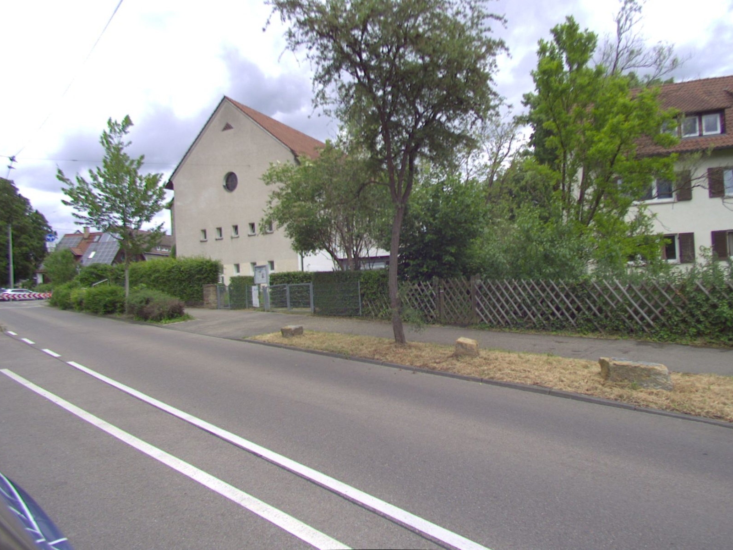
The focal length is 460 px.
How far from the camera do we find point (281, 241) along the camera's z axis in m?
33.1

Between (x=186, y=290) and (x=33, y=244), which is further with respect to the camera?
(x=33, y=244)

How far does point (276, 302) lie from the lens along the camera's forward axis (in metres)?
21.7

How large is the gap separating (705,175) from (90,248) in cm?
7488

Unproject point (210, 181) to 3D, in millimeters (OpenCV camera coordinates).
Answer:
(-12101, -7107, 36157)

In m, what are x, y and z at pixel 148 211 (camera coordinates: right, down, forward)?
(-9.88, -2.80, 21.14)

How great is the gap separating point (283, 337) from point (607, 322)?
727 centimetres

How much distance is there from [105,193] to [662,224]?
24.8 metres

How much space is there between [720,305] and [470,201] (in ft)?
19.3

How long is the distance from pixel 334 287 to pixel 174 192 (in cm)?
2773

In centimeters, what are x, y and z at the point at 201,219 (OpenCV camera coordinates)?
(-1296, -427, 3656)

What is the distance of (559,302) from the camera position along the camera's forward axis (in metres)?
9.89

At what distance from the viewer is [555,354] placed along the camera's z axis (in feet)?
25.0

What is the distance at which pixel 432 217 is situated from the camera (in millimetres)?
12456

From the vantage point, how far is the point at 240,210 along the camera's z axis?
34.7 metres

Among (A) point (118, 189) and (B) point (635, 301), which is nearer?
(B) point (635, 301)

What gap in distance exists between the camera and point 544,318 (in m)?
10.2

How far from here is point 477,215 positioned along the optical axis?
12.1 meters

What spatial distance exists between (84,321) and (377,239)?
13.9 m

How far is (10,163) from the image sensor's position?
2297 centimetres

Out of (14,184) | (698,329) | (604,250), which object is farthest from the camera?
(14,184)

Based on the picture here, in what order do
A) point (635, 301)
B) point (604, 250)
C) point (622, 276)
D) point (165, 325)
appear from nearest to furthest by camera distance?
point (635, 301) → point (622, 276) → point (604, 250) → point (165, 325)

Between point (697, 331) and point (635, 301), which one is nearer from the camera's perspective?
point (697, 331)
